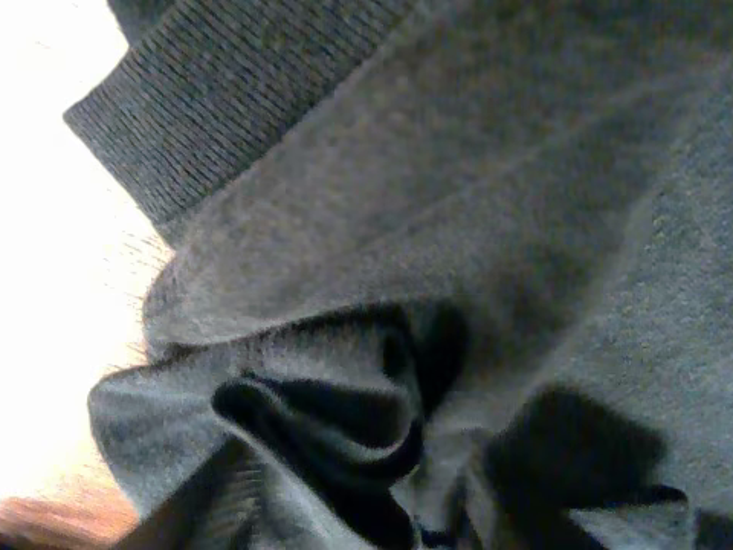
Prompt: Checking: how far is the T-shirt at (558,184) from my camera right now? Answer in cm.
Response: Looks like 7.6 cm.

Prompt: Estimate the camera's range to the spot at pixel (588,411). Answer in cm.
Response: Maybe 10.6 cm.

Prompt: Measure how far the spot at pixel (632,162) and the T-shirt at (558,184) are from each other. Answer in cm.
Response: They're about 1.1 cm apart.

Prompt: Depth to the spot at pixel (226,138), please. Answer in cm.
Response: Around 8.3 cm.

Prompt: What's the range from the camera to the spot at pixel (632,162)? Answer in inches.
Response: It's about 2.9 in away.

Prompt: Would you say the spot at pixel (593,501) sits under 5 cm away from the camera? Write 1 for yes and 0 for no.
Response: 0

